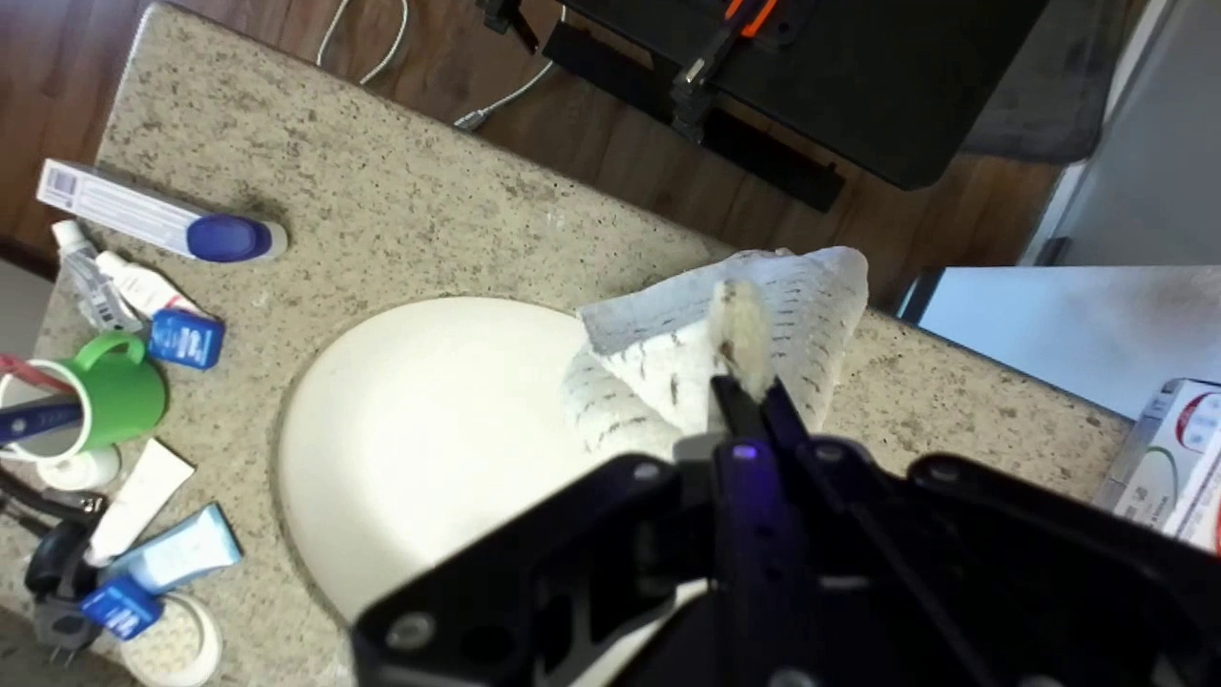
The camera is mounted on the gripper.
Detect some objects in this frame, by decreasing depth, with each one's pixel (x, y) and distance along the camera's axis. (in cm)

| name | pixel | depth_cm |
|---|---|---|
| light blue tube | [202, 543] | 61.1 |
| small blue box | [119, 605] | 61.1 |
| white tube | [157, 473] | 60.8 |
| white round plate | [424, 427] | 60.2 |
| white tube | [99, 301] | 58.5 |
| white tube | [148, 292] | 57.8 |
| small blue box | [176, 336] | 57.0 |
| green mug | [122, 396] | 55.0 |
| white toothpaste box | [161, 220] | 54.7 |
| white toothpaste box | [1162, 468] | 46.3 |

